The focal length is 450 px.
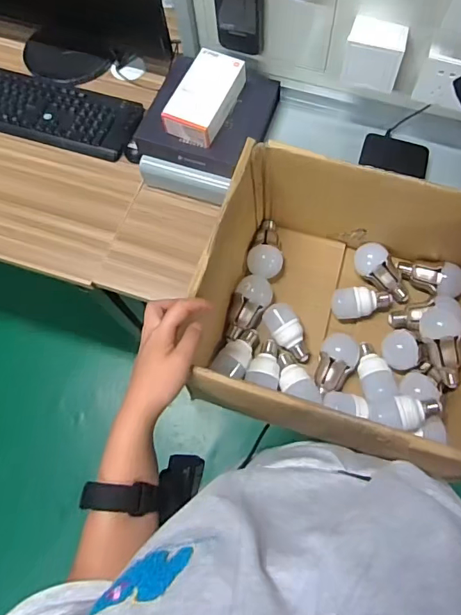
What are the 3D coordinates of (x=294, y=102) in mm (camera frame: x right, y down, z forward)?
(127, -405, 823)

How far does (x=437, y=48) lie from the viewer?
0.607 meters

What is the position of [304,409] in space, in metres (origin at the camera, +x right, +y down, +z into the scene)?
(0.079, 0.101, 0.482)

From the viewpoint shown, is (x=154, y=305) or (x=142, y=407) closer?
(x=142, y=407)

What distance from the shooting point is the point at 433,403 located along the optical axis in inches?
24.19

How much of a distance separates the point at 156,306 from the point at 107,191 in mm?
530

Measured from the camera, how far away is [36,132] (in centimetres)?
89.1

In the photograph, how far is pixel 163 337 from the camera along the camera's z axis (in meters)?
0.491

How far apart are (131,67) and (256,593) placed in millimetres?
993

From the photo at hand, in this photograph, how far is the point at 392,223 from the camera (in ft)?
2.211

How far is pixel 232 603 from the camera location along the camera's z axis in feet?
0.848

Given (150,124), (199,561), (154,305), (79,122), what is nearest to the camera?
(199,561)

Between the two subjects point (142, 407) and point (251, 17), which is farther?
point (251, 17)

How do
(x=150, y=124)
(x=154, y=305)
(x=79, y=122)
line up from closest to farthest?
(x=154, y=305) < (x=150, y=124) < (x=79, y=122)

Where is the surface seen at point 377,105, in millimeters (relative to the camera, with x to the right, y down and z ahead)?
(271, -373, 756)

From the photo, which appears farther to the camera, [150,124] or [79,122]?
[79,122]

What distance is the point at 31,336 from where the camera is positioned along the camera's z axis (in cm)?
222.0

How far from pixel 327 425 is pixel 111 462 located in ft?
0.709

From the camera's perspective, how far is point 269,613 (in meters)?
0.251

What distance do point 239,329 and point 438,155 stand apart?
19.95 inches

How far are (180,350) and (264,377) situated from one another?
0.229m

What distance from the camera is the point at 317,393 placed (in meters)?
0.667

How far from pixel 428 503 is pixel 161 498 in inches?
10.32
